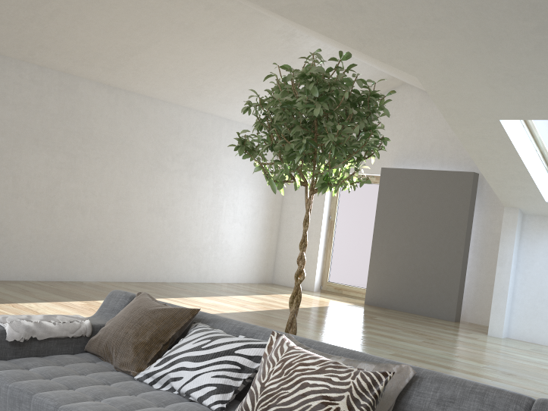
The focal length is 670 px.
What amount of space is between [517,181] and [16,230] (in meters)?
6.29

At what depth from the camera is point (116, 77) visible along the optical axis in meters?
9.44

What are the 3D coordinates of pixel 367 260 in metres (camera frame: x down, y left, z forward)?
(0.95, -1.61, 11.54)

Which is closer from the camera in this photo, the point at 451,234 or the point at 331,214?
the point at 451,234

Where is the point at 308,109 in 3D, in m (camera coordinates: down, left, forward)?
(-0.43, -0.16, 3.05)

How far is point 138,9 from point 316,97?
5.45m

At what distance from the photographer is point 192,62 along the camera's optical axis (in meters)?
9.36

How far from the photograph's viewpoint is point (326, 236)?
12098mm

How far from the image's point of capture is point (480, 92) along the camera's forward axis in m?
6.62

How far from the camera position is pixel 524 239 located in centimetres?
875

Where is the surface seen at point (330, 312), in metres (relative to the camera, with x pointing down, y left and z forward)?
(1.49, -0.78, 9.29)

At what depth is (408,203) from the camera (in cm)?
1052

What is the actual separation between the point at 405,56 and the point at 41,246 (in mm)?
5363

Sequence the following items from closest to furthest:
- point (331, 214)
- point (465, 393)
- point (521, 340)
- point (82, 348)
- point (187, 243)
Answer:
1. point (465, 393)
2. point (82, 348)
3. point (521, 340)
4. point (187, 243)
5. point (331, 214)

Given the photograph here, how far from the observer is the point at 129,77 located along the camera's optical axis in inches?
374

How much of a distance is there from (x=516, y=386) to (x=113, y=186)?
20.7 feet

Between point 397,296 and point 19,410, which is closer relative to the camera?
point 19,410

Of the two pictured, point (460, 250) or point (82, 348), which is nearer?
point (82, 348)

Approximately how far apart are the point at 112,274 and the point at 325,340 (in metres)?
4.15

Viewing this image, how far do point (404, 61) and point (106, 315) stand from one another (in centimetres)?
426

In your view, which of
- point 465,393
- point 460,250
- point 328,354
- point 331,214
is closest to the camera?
point 465,393

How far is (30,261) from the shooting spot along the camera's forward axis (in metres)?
8.89

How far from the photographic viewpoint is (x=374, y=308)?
10.4 metres
